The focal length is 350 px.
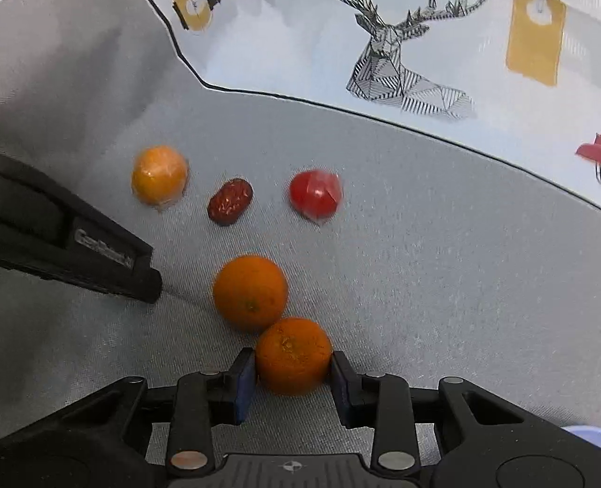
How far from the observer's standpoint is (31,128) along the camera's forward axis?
19.2 centimetres

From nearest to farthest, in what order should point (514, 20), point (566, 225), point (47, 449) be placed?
point (47, 449) → point (566, 225) → point (514, 20)

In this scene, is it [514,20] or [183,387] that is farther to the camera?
[514,20]

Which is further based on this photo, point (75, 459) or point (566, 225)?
point (566, 225)

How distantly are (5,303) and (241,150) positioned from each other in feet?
0.710

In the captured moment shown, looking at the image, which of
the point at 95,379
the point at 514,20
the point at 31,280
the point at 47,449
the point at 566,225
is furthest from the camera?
the point at 514,20

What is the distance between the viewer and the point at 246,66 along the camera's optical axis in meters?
0.335

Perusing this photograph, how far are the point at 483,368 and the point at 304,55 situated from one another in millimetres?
335

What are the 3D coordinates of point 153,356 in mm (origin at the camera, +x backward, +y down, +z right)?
(-172, 60, -80)

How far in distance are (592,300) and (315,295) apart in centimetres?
19.9

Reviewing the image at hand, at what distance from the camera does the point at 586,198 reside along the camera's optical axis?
0.235 meters

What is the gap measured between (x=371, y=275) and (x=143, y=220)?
15.6cm

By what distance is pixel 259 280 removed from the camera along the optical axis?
0.552 feet

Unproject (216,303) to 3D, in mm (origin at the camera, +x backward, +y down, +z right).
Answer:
(-173, 30, -43)

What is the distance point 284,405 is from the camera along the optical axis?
158 millimetres

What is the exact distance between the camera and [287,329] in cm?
14.3

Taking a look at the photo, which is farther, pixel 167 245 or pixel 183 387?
pixel 167 245

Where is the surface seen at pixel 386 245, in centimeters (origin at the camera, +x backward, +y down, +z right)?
(-21.3, 0.0, 5.3)

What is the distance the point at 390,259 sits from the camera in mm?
207

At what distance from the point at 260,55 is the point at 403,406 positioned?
369mm

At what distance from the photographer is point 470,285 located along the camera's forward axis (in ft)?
0.638

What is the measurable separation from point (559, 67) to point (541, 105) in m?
0.056

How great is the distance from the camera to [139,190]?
0.217 metres
